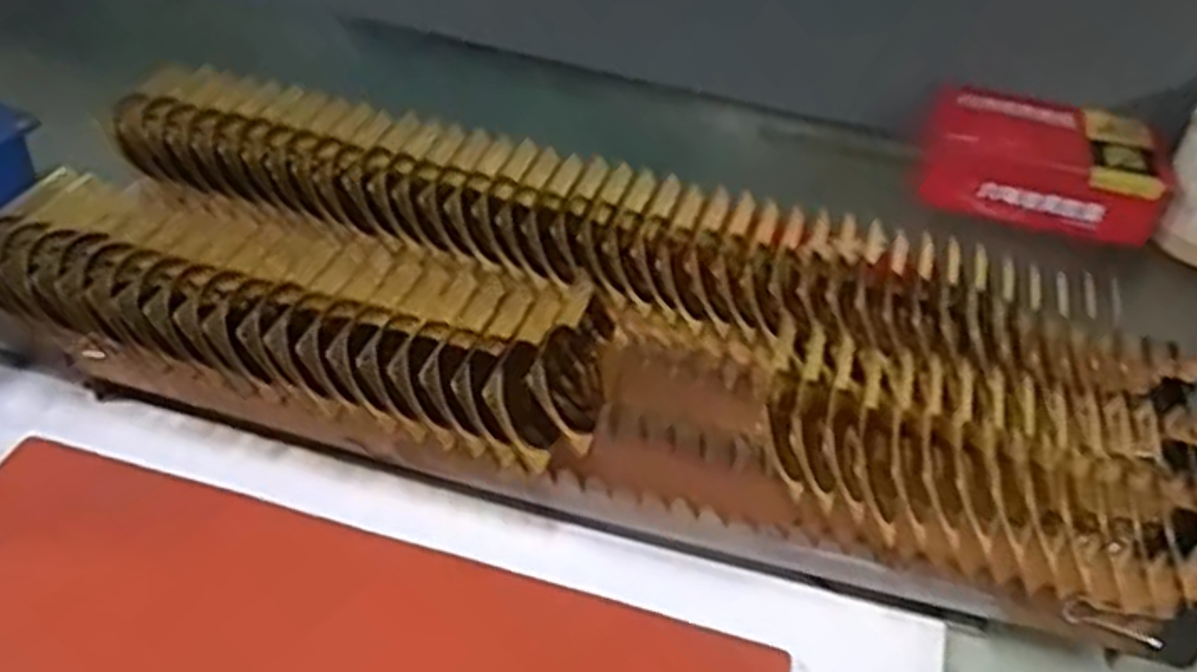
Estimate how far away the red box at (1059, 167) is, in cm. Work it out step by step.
Edges: (921, 144), (1171, 188)
True span ≈ 19.4 cm
Apparent span = √((1171 - 921)² + (188 - 144)²) = 254 px
Focal length ≈ 1070 px
Distance from the camera = focal length · true span / apparent span = 1070 · 19.4 / 254 = 81.7 cm
